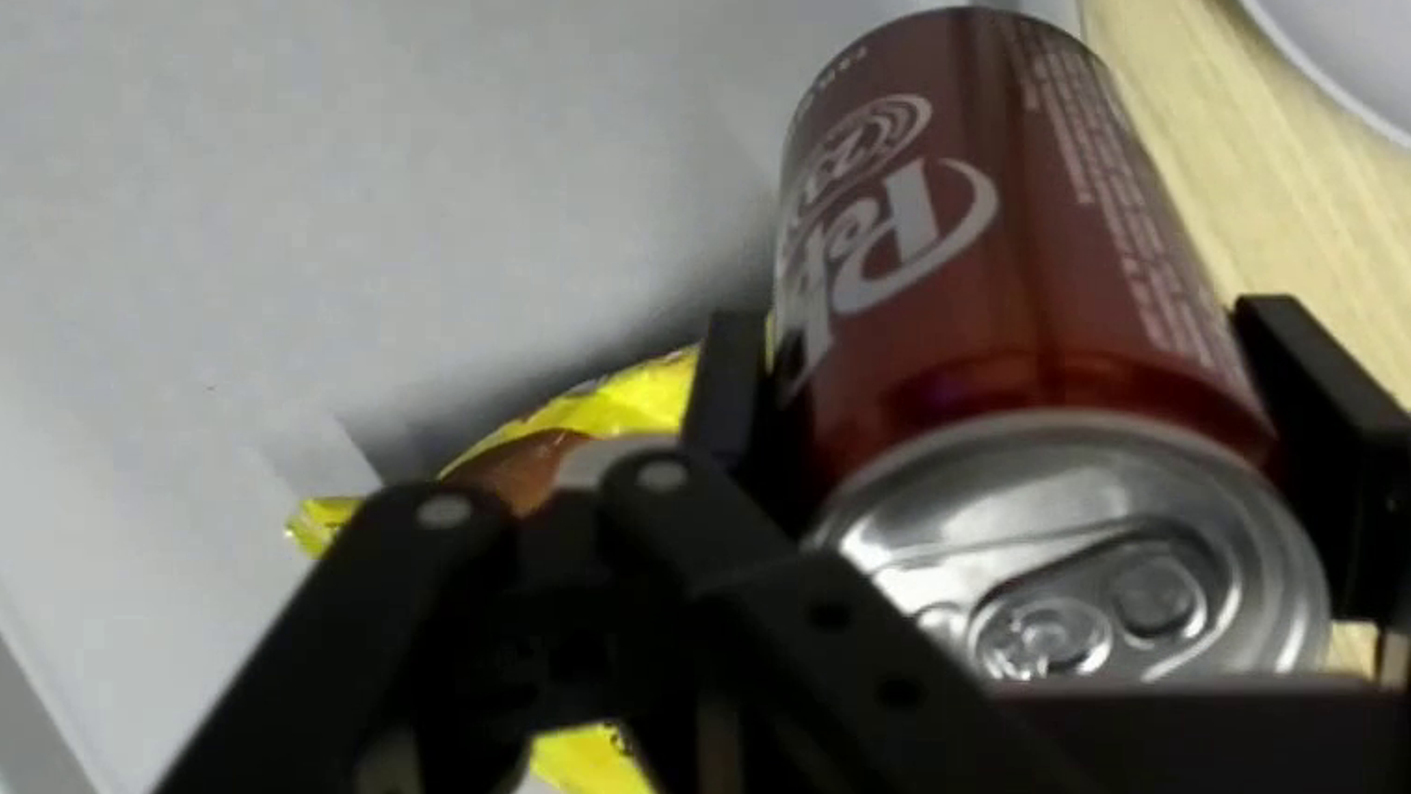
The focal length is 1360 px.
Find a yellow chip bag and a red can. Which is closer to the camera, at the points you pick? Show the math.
Yellow chip bag: at (634, 402), depth ≈ 29.6 cm
Red can: at (1023, 421), depth ≈ 12.5 cm
Compare the depths: 12.5 < 29.6
Closer to the camera: red can
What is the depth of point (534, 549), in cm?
11.8
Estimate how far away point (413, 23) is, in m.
0.28
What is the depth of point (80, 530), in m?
0.33
